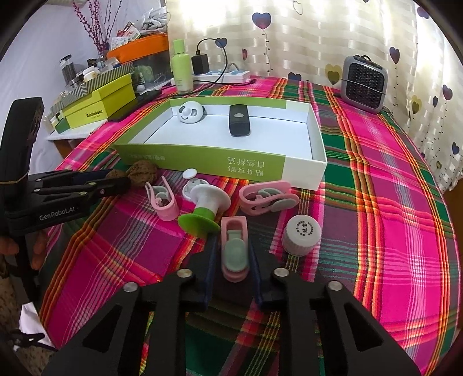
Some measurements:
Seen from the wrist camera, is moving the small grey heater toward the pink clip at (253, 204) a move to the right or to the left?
left
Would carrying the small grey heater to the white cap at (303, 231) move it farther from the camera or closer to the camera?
closer
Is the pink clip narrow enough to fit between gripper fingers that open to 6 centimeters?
yes
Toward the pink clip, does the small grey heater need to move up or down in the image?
down
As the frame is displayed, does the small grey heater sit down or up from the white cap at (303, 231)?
up
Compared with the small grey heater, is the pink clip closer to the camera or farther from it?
closer
